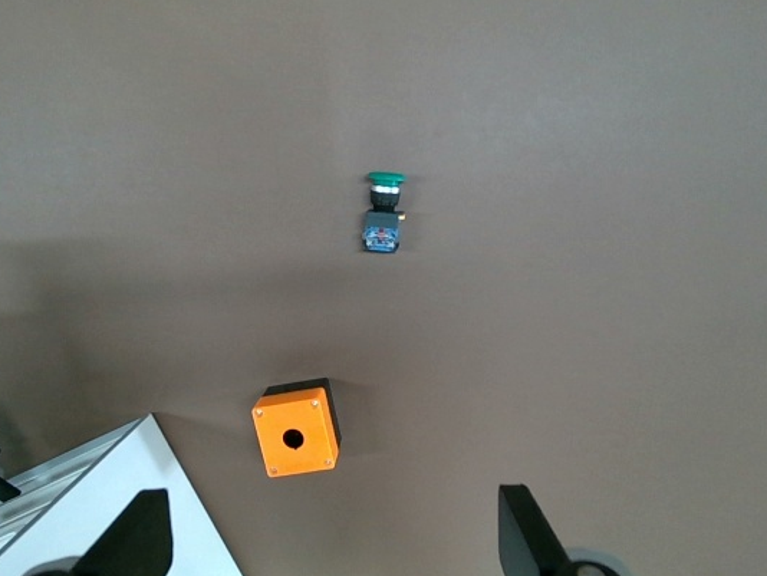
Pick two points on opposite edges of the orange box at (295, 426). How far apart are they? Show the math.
Physical span ≈ 9.4 cm
Endpoints: (288, 383), (304, 471)
Span in the image = sqrt((304 - 288)^2 + (471 - 383)^2) = 89 px
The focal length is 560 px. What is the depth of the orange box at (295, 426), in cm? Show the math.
Depth = focal length * physical span / span in the image = 560 * 9.4 / 89 = 59.1 cm
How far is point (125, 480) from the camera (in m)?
0.54
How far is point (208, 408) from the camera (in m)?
0.63
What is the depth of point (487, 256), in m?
0.57
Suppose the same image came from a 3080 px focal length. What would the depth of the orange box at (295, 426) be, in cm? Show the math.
Depth = focal length * physical span / span in the image = 3080 * 9.4 / 89 = 325.3 cm
